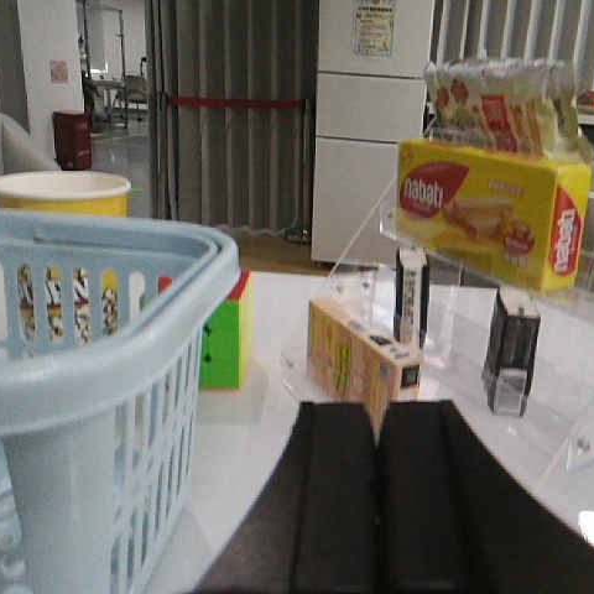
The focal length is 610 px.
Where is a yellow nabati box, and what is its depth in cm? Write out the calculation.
Pixel: (500, 210)
Edge pixels: (479, 268), (496, 152)
Span in pixels = sqrt((496 - 479)^2 + (268 - 152)^2) = 117 px
True span ≈ 9.4 cm
Depth = focal length * true span / span in pixels = 610 * 9.4 / 117 = 49.0 cm
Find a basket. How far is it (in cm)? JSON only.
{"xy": [93, 306], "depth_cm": 41.7}
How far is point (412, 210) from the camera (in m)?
0.571
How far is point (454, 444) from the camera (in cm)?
9.8
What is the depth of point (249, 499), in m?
0.440
